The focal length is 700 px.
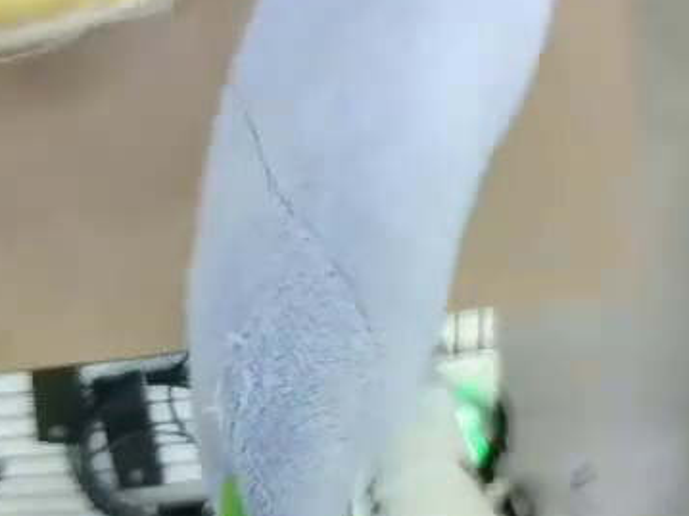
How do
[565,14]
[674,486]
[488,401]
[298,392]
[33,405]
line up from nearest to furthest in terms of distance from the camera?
[298,392]
[565,14]
[33,405]
[488,401]
[674,486]

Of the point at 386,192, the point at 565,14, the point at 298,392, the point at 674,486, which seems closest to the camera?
the point at 298,392

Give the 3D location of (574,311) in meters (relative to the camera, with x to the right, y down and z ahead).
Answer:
(0.595, 0.131, 1.726)

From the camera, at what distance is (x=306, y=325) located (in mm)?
144

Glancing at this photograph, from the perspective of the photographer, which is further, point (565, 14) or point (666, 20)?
point (666, 20)

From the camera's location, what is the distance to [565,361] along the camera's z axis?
1.773m

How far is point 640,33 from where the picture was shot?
150.5 centimetres

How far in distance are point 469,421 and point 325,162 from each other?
69.0 cm

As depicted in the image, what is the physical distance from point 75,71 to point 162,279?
186mm

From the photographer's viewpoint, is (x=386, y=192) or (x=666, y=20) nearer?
(x=386, y=192)

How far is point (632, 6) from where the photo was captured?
4.853ft

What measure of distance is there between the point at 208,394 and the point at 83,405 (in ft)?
2.199

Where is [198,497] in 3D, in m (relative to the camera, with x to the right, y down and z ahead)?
(-0.179, 0.296, 0.812)

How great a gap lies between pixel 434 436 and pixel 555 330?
1122 millimetres

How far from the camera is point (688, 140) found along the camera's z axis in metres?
1.617

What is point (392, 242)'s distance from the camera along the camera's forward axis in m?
0.156

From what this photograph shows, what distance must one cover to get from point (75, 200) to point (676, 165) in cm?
154.3

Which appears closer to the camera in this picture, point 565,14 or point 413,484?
point 565,14

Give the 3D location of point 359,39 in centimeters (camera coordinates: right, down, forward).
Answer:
(0.4, -5.7, 17.5)

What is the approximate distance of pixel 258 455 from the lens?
0.437 feet

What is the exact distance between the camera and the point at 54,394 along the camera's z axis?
73.0 cm

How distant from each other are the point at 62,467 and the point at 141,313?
0.338 meters

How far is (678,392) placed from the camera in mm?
1879
